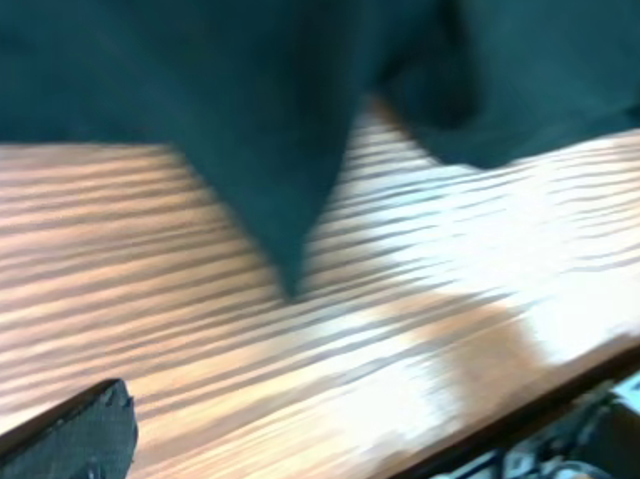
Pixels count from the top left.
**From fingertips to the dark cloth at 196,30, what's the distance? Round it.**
My estimate: 0.17 metres.

